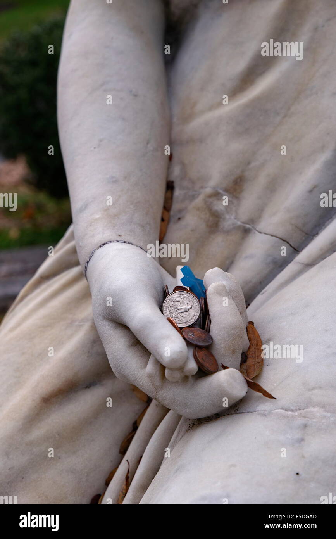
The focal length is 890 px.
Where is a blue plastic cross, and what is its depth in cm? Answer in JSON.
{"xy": [193, 282], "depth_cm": 58.2}
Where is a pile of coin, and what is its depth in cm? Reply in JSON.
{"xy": [183, 322], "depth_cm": 54.6}
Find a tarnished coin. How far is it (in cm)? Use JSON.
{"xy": [182, 308], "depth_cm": 55.4}
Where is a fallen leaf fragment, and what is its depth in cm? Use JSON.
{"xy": [254, 352], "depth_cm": 56.4}
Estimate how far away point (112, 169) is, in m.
0.674
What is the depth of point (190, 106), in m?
0.727
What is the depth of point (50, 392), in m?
0.654
